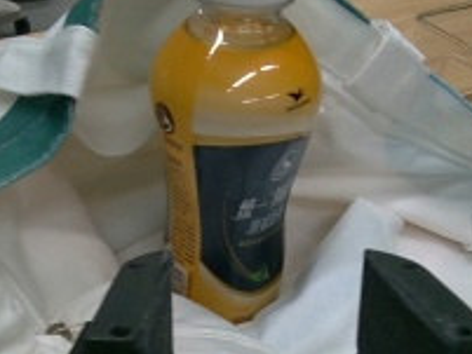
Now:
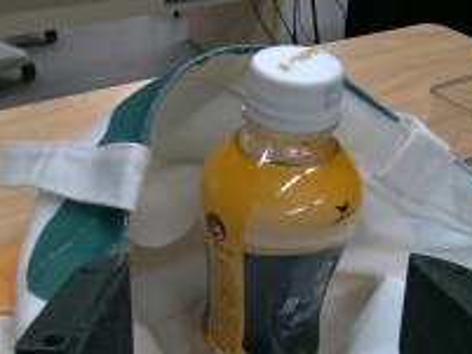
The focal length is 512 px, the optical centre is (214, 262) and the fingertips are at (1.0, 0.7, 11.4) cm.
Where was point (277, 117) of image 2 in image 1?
out of view
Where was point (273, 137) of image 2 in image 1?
[223, 12]
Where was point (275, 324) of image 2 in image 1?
[232, 232]
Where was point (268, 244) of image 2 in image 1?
[218, 134]
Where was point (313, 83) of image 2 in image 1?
out of view
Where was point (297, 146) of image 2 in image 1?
[249, 25]
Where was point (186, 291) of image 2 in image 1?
[152, 217]
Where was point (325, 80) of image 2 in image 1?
out of view
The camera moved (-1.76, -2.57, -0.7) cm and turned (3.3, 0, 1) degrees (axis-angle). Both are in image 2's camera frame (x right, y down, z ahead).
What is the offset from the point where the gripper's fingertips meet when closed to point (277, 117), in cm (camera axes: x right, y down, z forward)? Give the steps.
Same point in image 1: out of view, so can't triangulate
Estimated depth ≈ 15.5 cm
Right of the camera = (x - centre x) * depth / focal length = (277 - 214) * 15.5 / 512 = 1.9 cm
Down from the camera = (y - centre y) * depth / focal length = (117 - 262) * 15.5 / 512 = -4.4 cm
Offset = (right, down, depth) - fingertips = (1.9, -4.4, 15.5) - (1.0, 0.7, 11.4) = (0.9, -5.1, 4.1) cm
Between the fingers? no
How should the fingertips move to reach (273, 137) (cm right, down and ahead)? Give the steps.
Same point in image 1: (223, 12)
Lens distortion: small
Corrected for the turn = (223, 12) rotated by (-3.3, 0, -1) degrees = (219, 47)
Disparity in y = 47 - 137 = -90 px
Pixels from centre = 47 - 262 = -215 px
Depth = (focal length * move down - pixels from centre * move ahead) / disparity = (512 * (-2.57) - (-215) * (-0.7)) / (-90) = (-1315.84 - 150.5) / (-90) = -1466.34 / (-90) = 16.3 cm
Right of the camera = (x - centre x) * depth / focal length = (273 - 214) * 16.3 / 512 = 1.9 cm
Down from the camera = (y - centre y) * depth / focal length = (137 - 262) * 16.3 / 512 = -4.0 cm
Offset = (right, down, depth) - fingertips = (1.9, -4.0, 16.3) - (1.0, 0.7, 11.4) = (0.9, -4.7, 4.9) cm
Between the fingers? no
